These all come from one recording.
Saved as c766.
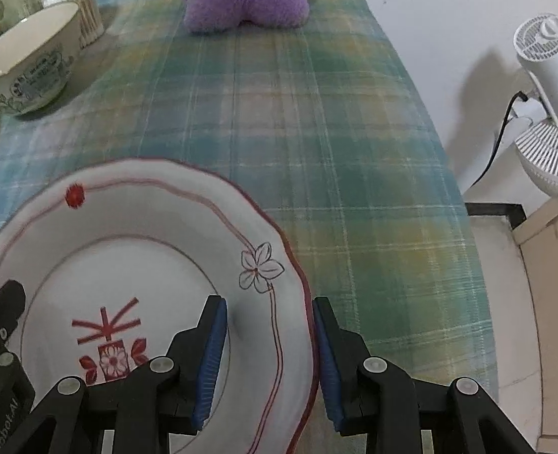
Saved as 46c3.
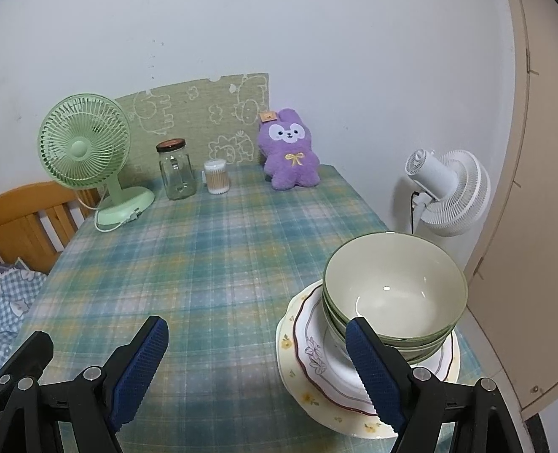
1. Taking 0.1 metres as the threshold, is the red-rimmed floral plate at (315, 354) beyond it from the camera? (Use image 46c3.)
yep
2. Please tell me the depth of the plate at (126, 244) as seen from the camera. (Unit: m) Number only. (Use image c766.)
0.144
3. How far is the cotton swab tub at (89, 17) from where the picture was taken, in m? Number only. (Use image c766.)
0.226
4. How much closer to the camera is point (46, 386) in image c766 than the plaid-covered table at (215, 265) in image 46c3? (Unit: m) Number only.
0.299
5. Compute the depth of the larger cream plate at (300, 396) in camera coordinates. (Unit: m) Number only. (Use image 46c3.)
0.196
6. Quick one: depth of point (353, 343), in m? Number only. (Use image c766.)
0.090
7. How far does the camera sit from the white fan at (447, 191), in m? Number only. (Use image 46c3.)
0.650
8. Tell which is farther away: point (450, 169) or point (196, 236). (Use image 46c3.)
point (450, 169)
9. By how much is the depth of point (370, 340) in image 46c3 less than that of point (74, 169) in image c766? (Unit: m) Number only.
0.086
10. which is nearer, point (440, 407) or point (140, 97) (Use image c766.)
point (440, 407)
